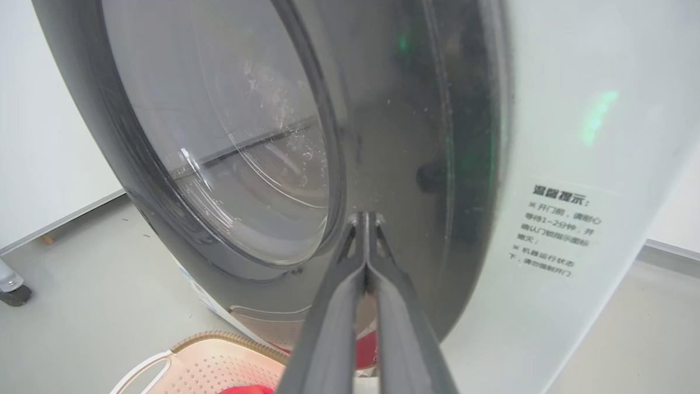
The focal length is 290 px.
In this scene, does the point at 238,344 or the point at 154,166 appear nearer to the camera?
the point at 154,166

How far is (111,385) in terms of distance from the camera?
1.559 ft

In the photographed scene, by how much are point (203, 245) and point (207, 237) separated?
11 millimetres

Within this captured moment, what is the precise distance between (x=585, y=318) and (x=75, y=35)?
45.8 centimetres

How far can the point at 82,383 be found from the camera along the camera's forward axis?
47.9 centimetres

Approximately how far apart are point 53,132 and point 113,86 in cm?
76.5

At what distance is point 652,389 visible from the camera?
0.406 metres

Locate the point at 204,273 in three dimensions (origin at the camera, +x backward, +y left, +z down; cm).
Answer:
(-32.6, 16.9, 8.9)

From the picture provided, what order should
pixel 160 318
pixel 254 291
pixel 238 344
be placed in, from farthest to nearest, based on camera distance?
pixel 160 318 > pixel 238 344 > pixel 254 291

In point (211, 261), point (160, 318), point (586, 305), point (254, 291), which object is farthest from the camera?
point (160, 318)

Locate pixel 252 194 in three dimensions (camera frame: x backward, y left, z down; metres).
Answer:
(-0.324, 0.111, -0.003)

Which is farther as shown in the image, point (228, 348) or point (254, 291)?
point (228, 348)

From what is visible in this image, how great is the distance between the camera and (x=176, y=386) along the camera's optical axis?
1.241 ft

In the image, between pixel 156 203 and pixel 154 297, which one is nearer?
pixel 156 203

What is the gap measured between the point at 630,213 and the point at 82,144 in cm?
117.8

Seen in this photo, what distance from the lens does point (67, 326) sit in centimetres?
59.0

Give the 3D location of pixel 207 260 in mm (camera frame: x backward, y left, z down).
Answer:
(-319, 162, 71)

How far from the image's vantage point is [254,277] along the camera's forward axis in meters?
0.276

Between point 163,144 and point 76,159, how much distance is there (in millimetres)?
785

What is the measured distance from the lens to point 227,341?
0.392 meters

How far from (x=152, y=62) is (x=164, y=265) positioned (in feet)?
2.062

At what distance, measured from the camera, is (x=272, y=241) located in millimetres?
279

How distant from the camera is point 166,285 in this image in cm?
68.1
